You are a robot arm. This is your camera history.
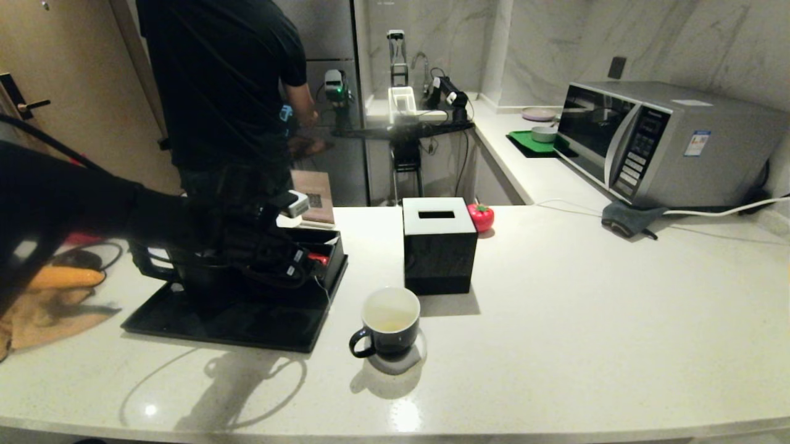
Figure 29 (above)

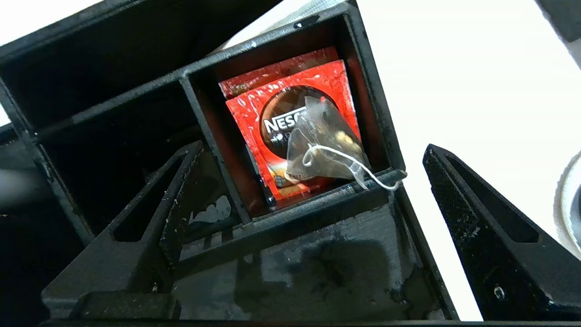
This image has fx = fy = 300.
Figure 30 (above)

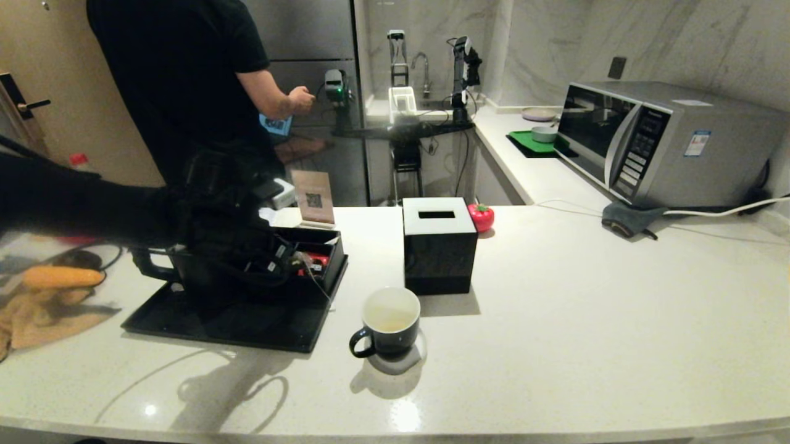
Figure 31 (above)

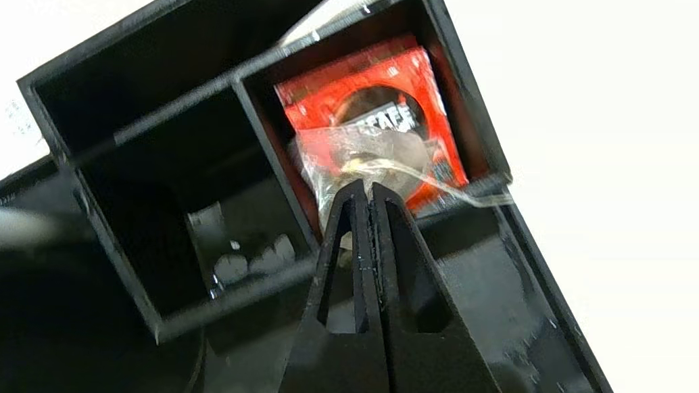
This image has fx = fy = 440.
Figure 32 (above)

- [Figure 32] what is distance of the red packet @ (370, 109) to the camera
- 0.193 m
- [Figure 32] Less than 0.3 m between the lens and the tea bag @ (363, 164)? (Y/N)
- Y
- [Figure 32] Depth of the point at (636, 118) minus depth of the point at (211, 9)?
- 0.058 m
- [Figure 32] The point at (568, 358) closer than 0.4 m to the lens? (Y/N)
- Y
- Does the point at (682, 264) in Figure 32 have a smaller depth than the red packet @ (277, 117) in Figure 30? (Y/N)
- N
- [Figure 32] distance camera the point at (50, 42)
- 0.276 m
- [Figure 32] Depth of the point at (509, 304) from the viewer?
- 0.224 m
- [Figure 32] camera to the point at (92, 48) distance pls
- 0.169 m
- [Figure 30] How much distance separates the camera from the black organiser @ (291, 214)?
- 0.146 m
